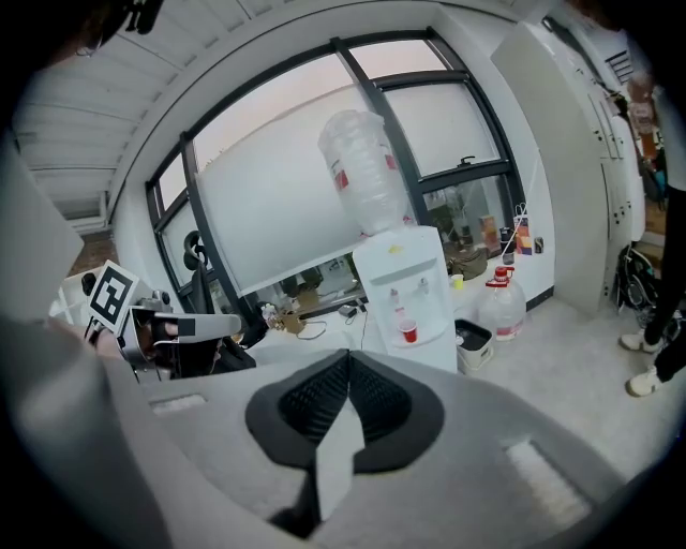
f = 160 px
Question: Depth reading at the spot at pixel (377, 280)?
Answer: roughly 22.7 inches

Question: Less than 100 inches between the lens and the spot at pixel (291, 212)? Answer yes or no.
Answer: yes

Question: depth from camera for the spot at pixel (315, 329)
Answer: roughly 43.7 inches

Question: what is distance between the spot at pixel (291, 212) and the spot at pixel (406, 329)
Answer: roughly 44.0 inches

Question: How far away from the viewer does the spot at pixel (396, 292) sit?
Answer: roughly 21.5 inches

